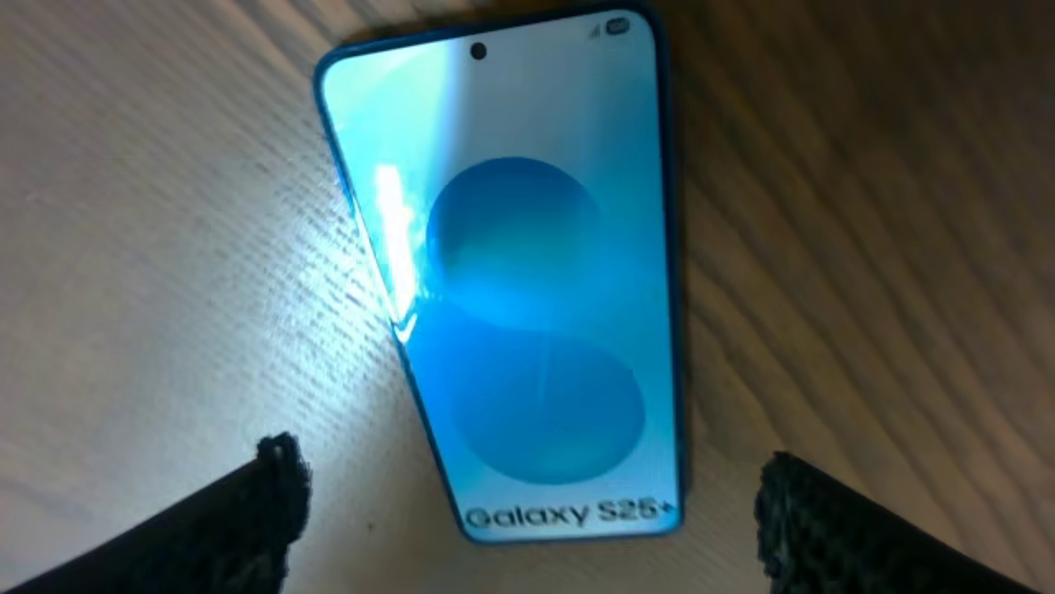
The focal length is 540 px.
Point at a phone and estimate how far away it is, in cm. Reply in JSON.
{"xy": [497, 122], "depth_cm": 11.7}
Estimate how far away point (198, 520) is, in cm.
7.1
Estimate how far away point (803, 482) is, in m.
0.084
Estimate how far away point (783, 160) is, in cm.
12.7
